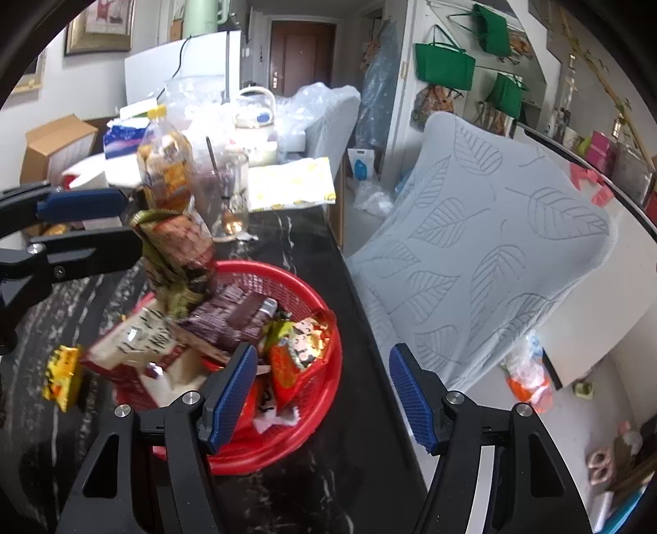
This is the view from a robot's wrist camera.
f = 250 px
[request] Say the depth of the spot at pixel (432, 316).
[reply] 41.7cm.
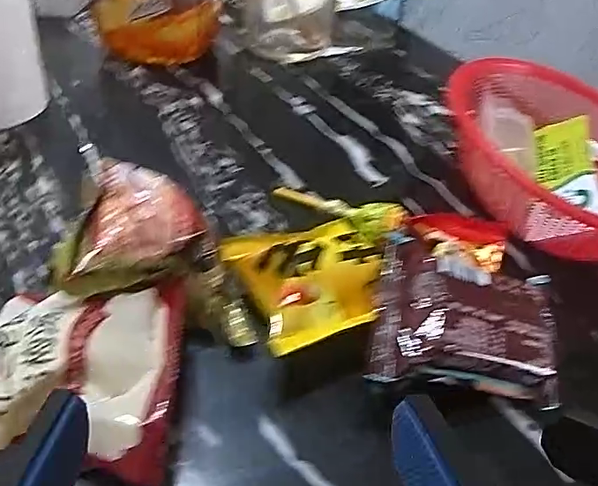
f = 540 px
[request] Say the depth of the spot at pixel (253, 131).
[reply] 35.6cm.
